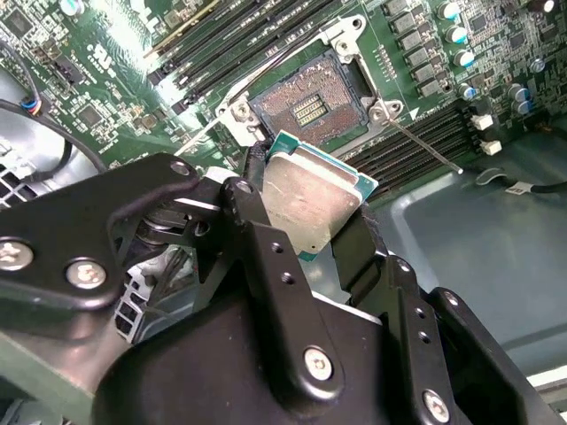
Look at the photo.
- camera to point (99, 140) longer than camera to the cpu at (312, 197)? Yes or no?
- Yes
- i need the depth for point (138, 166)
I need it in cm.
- 9.8cm from the camera.
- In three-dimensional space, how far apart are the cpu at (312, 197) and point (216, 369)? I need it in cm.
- Roughly 9.4cm in a straight line.
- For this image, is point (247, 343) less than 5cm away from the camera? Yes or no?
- No
